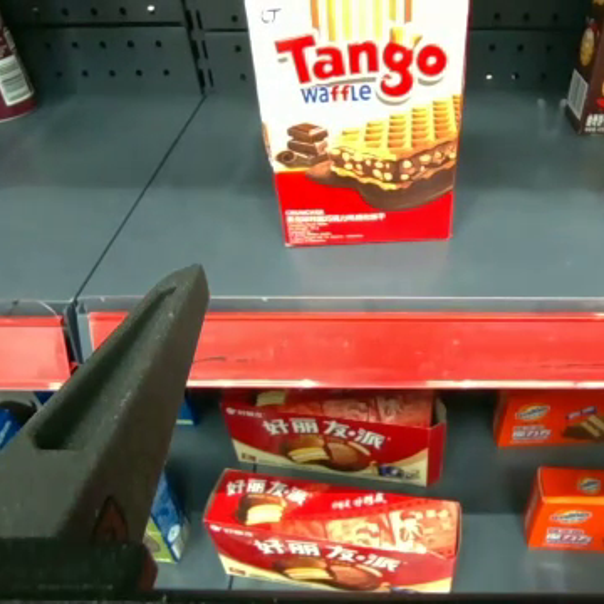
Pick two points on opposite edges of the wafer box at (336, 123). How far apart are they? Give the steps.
Physical size ~ 10.6 cm
Edge pixels: (262, 123), (462, 123)
Apparent size = 462 - 262 = 200 px
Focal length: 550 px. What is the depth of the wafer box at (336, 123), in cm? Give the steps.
Depth = focal length * physical size / apparent size = 550 * 10.6 / 200 = 29.1 cm
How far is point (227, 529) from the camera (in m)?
0.516
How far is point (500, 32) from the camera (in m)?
0.469
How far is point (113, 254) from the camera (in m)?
0.332
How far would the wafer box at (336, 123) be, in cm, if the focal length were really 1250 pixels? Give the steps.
Depth = focal length * physical size / apparent size = 1250 * 10.6 / 200 = 66.2 cm
